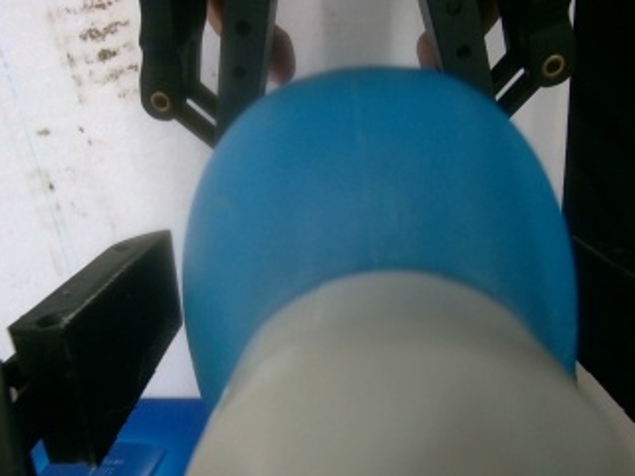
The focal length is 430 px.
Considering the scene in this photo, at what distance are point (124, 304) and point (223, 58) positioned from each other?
0.06 m

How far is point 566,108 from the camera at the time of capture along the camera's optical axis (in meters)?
0.22

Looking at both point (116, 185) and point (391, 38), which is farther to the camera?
point (116, 185)

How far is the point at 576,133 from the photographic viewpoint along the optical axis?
319mm

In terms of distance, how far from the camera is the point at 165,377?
0.959ft

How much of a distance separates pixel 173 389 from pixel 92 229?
121 millimetres

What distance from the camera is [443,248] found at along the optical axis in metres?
0.07

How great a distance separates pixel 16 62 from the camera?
23.7 centimetres

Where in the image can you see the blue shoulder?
[376, 179]

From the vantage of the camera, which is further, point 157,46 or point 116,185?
point 116,185

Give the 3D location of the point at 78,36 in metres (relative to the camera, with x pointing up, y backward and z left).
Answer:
(0.108, -0.230, 0.128)

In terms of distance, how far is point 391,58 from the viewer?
22.0cm

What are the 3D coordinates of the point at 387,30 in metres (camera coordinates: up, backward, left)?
(0.105, -0.216, -0.035)

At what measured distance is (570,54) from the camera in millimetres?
97

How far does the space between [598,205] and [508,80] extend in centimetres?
26.9

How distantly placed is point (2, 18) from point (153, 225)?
134 mm

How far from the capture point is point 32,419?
0.07 metres

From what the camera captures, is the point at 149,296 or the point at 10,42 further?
the point at 10,42
